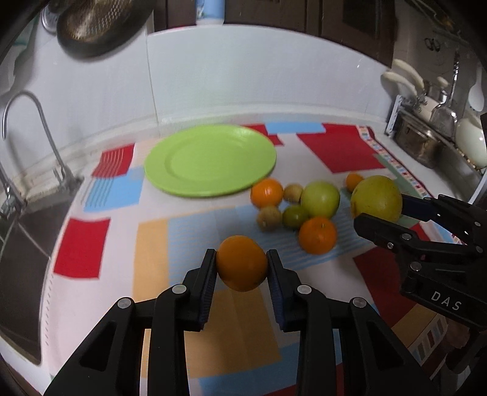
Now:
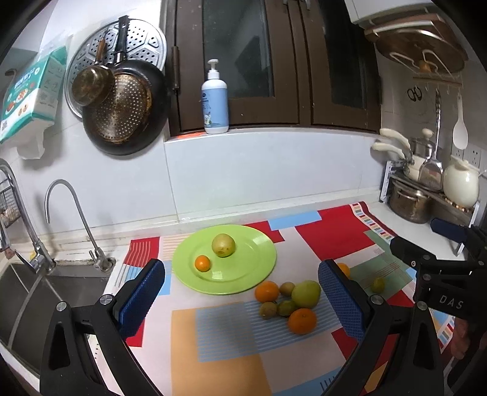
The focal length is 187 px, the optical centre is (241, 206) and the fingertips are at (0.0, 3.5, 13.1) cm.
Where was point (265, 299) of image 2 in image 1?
[264, 204]
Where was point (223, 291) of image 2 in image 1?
[206, 191]
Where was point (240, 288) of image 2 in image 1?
[229, 188]
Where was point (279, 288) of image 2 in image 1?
[283, 190]
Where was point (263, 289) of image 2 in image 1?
[261, 188]
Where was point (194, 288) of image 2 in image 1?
[169, 191]
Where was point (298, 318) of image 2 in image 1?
[314, 229]
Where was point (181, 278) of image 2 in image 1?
[154, 181]
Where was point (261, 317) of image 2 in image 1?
[260, 229]
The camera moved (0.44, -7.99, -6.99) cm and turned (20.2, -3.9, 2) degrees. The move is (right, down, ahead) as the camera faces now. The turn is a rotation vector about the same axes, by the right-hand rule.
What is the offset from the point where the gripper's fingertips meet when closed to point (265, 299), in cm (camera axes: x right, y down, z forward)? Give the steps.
Same point in image 1: (264, 204)
Lens distortion: too large to triangulate
Depth by eye ≈ 26.8 cm
Right of the camera ≈ 3.8 cm
Down from the camera ≈ 14.7 cm
From the fingertips = (right, down, depth) − fingertips = (3.8, 14.7, 26.8) − (0.0, 3.5, 13.1) = (3.8, 11.2, 13.7) cm
Between the fingers? no
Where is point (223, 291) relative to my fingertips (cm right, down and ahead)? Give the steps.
Same point in image 1: (206, 191)
Lens distortion: too large to triangulate
Depth by eye ≈ 29.2 cm
Right of the camera ≈ -3.1 cm
Down from the camera ≈ 14.4 cm
From the fingertips = (right, down, depth) − fingertips = (-3.1, 14.4, 29.2) − (0.0, 3.5, 13.1) = (-3.1, 10.9, 16.1) cm
Between the fingers? no
